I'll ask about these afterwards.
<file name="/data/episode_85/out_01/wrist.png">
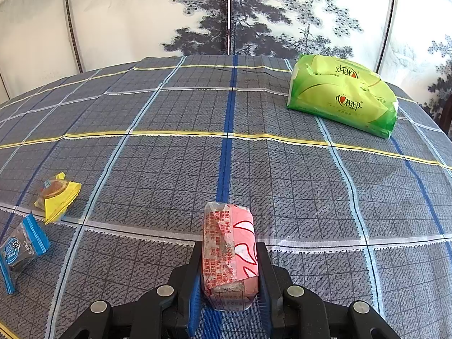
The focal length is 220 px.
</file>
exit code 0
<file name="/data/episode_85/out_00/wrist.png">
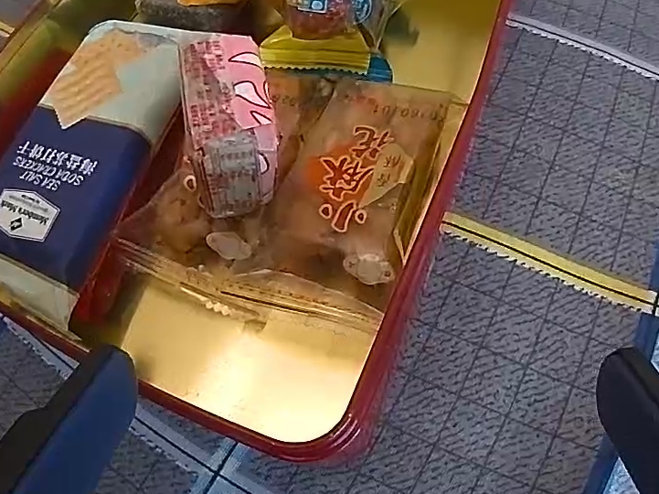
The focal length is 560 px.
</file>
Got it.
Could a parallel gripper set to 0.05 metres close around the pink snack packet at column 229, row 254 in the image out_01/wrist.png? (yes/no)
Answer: yes
